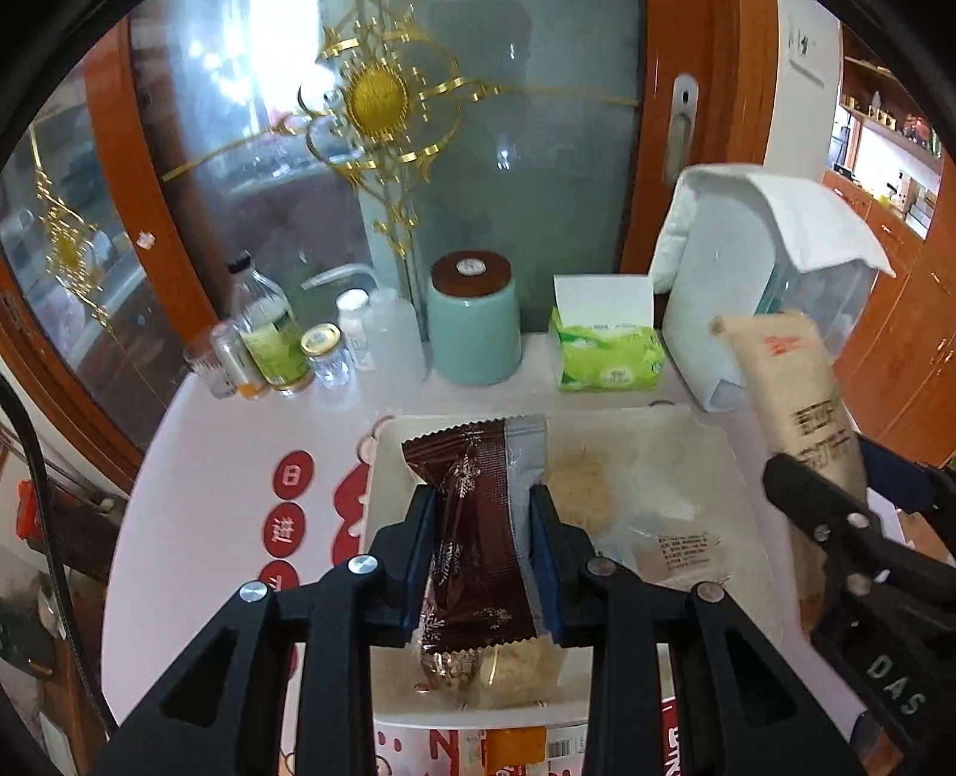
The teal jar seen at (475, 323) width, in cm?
Approx. 10.1 centimetres
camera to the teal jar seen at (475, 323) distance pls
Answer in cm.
Approx. 37.5 centimetres
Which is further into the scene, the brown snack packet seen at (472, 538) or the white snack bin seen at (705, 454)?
The white snack bin
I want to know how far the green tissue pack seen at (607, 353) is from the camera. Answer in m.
Approx. 0.391 metres
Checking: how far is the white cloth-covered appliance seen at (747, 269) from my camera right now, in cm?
Approx. 26.1 centimetres
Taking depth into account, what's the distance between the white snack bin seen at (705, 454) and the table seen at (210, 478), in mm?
Approx. 568 millimetres
